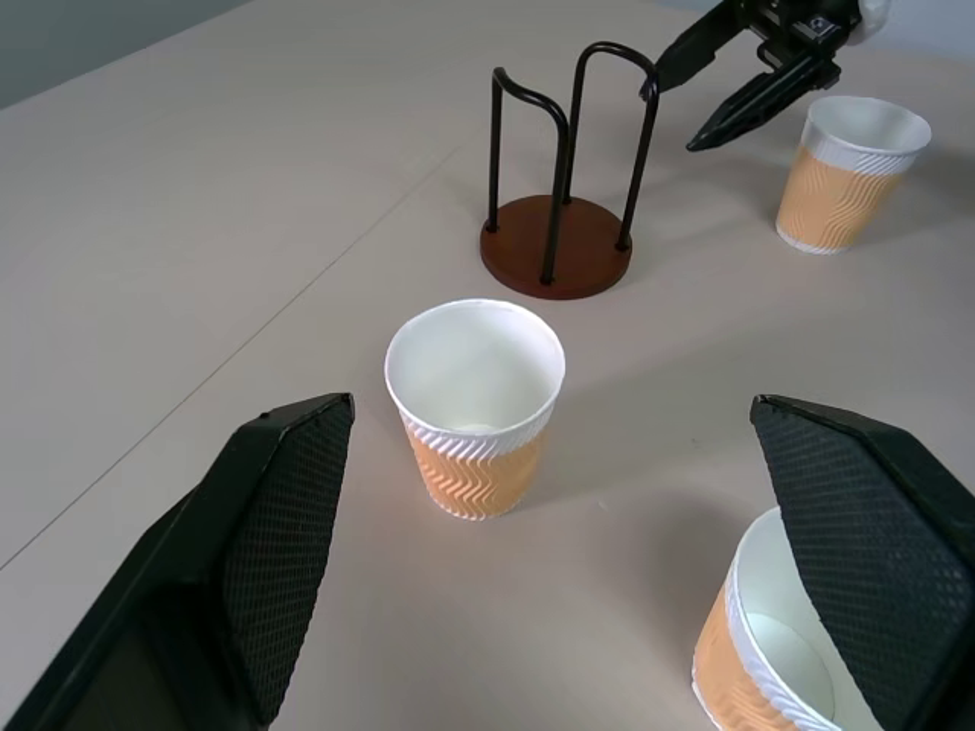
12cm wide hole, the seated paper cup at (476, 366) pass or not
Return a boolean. true
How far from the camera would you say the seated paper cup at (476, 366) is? 27.7cm
